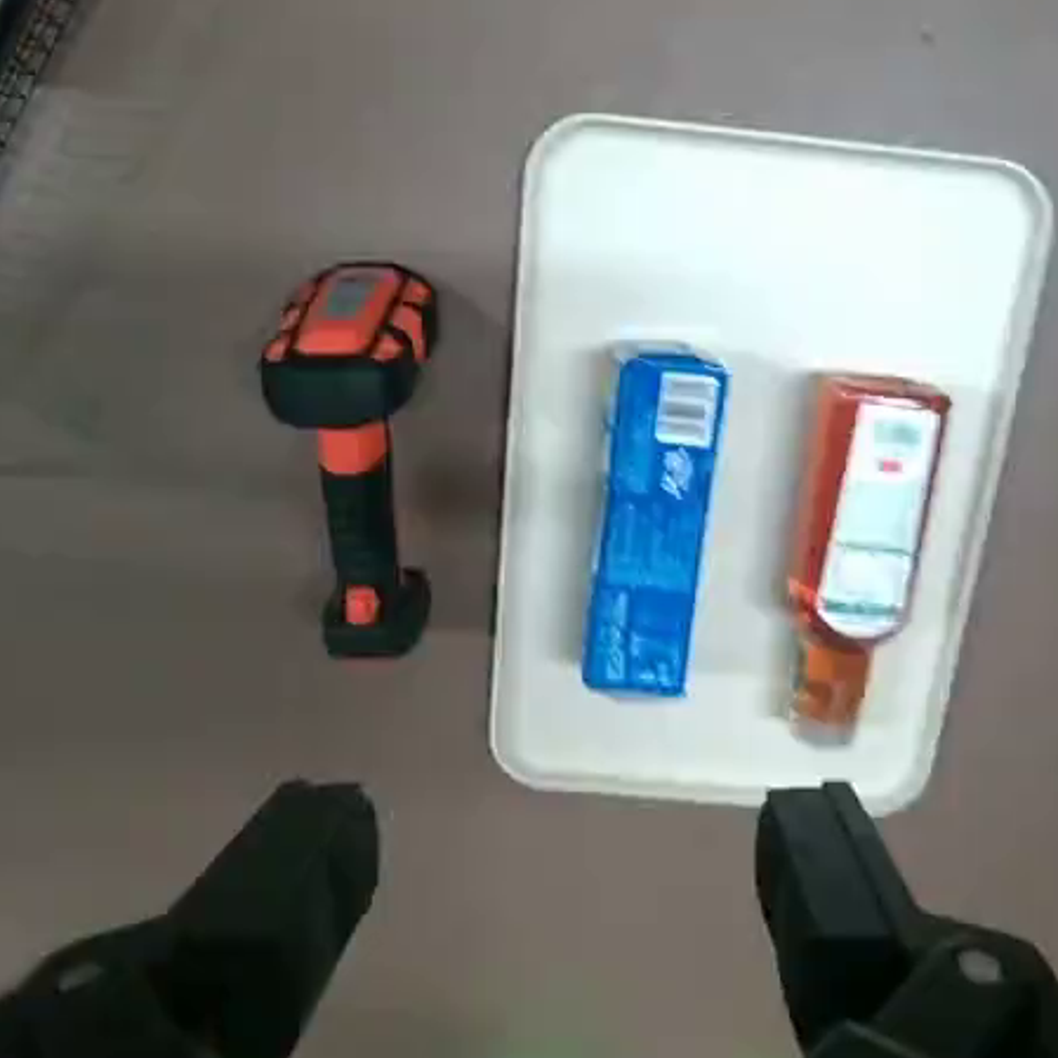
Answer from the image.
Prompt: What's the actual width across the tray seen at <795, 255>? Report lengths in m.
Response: 0.270 metres

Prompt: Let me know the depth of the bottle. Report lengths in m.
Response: 0.433 metres

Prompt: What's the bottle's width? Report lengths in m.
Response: 0.062 metres

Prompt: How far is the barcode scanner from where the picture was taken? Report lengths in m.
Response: 0.402 metres

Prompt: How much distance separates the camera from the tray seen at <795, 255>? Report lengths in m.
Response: 0.468 metres

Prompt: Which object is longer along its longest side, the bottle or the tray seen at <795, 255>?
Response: the tray

